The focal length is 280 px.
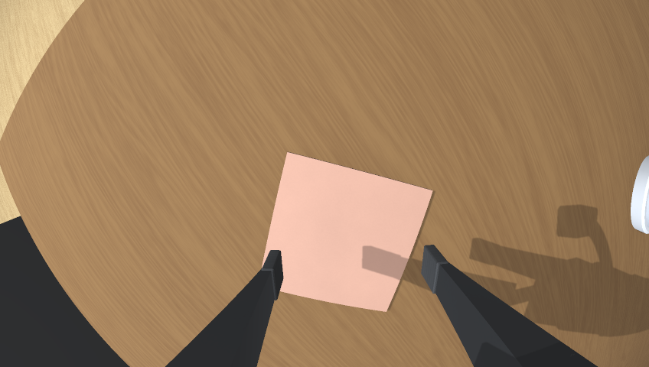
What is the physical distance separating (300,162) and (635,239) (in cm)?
40.0

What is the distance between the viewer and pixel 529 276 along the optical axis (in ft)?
0.613

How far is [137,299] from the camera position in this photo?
18.7cm

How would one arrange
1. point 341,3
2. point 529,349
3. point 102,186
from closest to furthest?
1. point 529,349
2. point 341,3
3. point 102,186

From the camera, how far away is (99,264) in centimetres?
18.1

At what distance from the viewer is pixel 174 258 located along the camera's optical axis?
179 mm

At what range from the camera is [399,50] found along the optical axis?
0.504 ft

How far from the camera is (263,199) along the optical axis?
0.561 ft

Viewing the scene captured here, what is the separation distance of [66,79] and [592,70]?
442mm

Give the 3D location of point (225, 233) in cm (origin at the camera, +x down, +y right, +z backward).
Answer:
(3.3, -6.5, -17.5)

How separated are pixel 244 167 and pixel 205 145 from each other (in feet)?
0.095

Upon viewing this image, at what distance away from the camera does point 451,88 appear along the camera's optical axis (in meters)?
0.158

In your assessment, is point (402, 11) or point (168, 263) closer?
point (402, 11)

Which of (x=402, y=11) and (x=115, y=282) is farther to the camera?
(x=115, y=282)

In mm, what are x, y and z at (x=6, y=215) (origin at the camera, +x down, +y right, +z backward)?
(183, -1786, -847)

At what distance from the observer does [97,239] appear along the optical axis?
177mm

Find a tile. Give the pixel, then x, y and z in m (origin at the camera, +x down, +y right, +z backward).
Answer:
(344, 232), at (0.030, 0.012, -0.173)

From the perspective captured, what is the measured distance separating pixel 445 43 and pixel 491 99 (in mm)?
48
